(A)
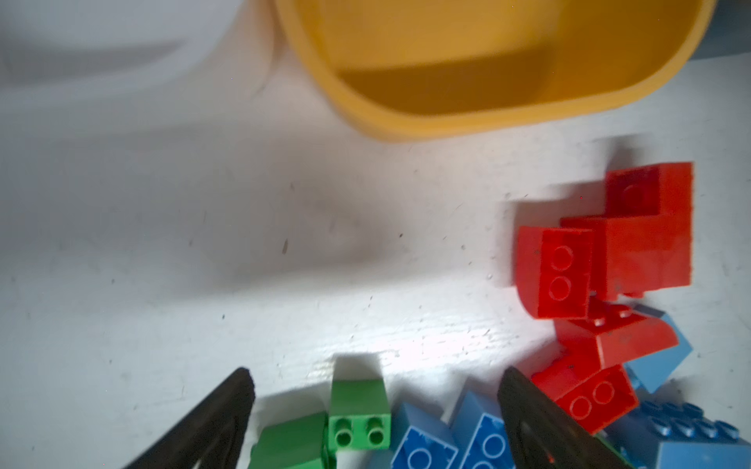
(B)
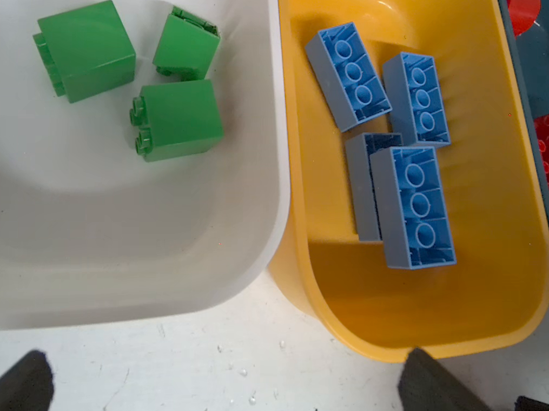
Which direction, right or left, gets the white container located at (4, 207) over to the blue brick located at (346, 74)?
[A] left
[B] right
B
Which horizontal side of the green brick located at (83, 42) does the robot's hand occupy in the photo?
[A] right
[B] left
A
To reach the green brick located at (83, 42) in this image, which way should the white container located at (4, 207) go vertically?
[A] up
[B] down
A
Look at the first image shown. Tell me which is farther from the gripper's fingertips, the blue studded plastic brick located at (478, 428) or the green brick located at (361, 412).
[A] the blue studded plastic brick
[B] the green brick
A
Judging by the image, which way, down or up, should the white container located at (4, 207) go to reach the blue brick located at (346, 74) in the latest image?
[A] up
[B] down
A
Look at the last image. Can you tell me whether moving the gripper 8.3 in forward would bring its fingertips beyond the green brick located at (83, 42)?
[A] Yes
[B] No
A
